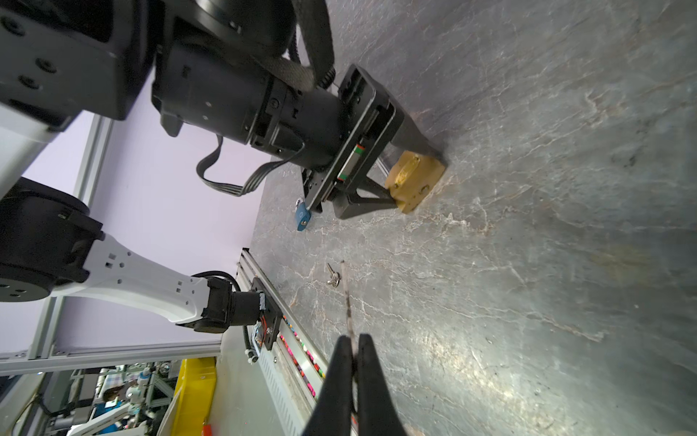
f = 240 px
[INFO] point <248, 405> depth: 494 mm
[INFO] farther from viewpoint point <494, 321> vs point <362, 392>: point <494, 321>
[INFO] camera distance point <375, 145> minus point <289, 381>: -209 mm
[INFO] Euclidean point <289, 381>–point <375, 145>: 377 mm
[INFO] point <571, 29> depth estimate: 167 mm
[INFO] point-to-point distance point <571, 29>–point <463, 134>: 89 mm
